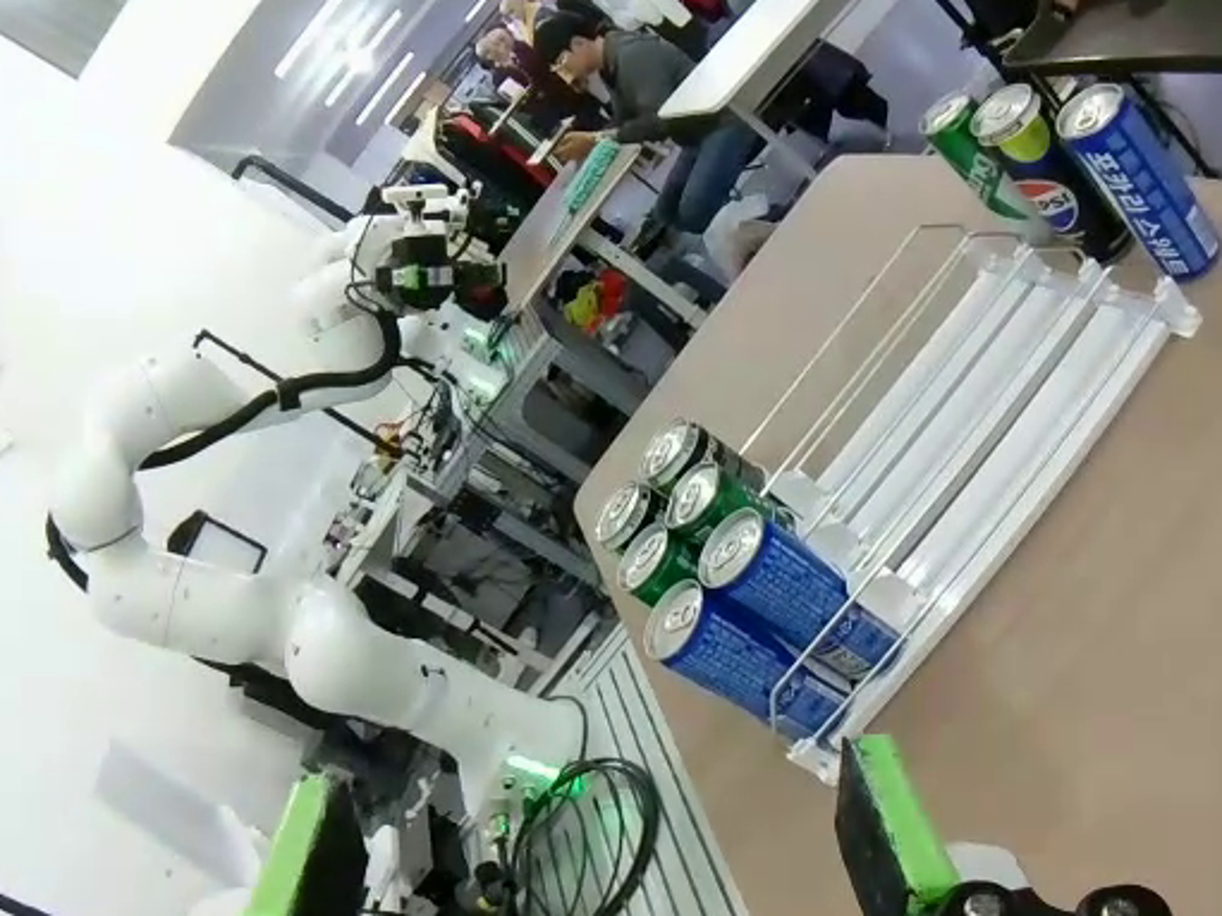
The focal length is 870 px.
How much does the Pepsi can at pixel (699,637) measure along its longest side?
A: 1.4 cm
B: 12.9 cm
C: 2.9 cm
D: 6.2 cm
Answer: B
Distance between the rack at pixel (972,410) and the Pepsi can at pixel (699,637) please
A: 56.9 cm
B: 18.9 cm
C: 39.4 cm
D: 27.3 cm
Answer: D
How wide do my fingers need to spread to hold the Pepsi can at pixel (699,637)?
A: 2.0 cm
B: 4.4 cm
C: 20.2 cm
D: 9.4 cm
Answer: B
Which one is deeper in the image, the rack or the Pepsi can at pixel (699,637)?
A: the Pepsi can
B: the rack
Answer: B
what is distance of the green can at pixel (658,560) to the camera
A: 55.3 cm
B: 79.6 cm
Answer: A
